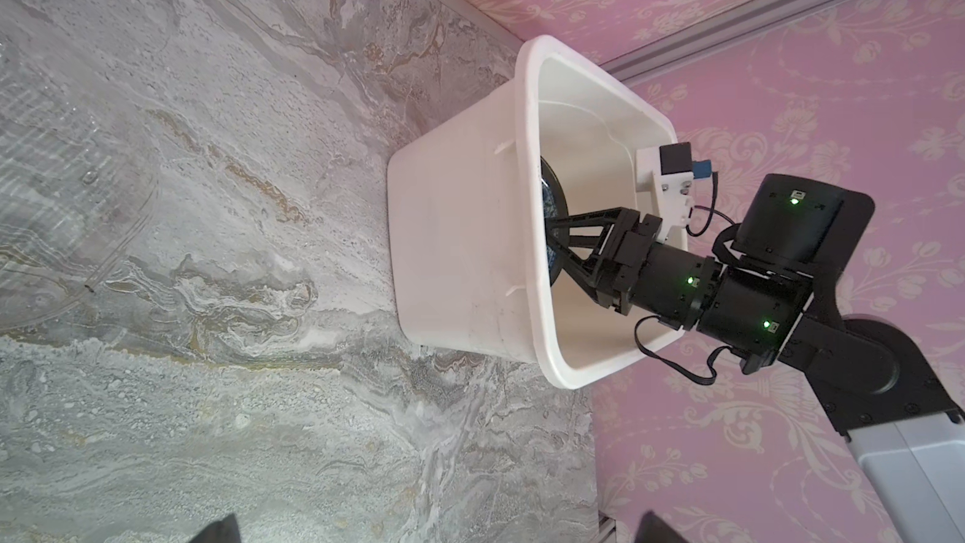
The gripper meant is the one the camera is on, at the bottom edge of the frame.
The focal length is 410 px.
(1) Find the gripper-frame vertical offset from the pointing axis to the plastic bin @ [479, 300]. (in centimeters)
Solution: The TCP, moving up or down in the gripper's frame to center on the plastic bin @ [479, 300], needs to go 5.5 cm down.
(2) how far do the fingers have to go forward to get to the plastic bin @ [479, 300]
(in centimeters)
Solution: The remaining forward travel before the fingers are even with the plastic bin is 22.7 cm.
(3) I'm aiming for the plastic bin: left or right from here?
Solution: Relative to the gripper, the plastic bin is on the right.
